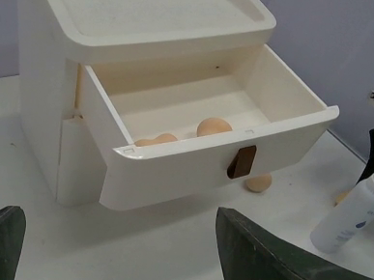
**Question:** Quick sanity check: the open drawer near (217,146) more than 0.8m out from the camera? (Y/N)
**Answer:** N

**Question:** Can you measure point (219,164) to the open drawer near (217,146), in m? Roughly is fine. Digits only.
**Answer:** 0.03

**Question:** Please tell me the depth of point (87,95) as seen from the camera. (in m) Roughly is fine. Digits only.
**Answer:** 0.37

**Question:** Can you tell me which is farther away, point (97,212) or point (247,258)?
**Answer:** point (97,212)

**Question:** Estimate the distance from the camera to point (265,152). (in m) Roughly is fine. Digits only.
**Answer:** 0.40

